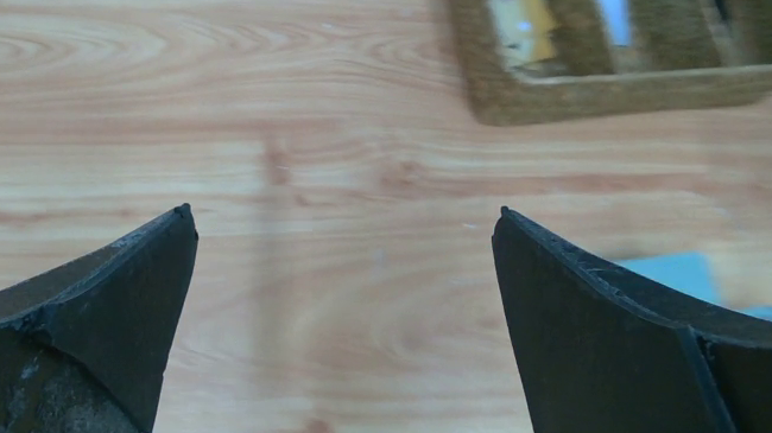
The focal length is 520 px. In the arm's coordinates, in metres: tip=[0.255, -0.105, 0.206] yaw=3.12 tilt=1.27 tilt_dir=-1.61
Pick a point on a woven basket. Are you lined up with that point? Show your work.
Woven basket: at (698, 61)
Where the gripper would land if lowered straight down: (317, 298)
Offset right in the image ≈ 0.272 m
Offset up in the image ≈ 0.171 m
Image right, in the arm's axes = (cos(yaw), sin(yaw)) = (cos(3.12), sin(3.12)) = (-1.000, 0.022)
Image up, in the arm's axes = (-sin(yaw), cos(yaw)) = (-0.022, -1.000)
Move = offset right × image right + offset up × image up = 0.272 × (-1.000, 0.022) + 0.171 × (-0.022, -1.000) = (-0.276, -0.165) m
New position = tip + move = (0.255, -0.105) + (-0.276, -0.165) = (-0.021, -0.270) m
Length of the move = √((-0.276)² + (-0.165)²) = 0.322 m
Lined up (within 0.02 m)? 0.322 ≥ 0.02, so no
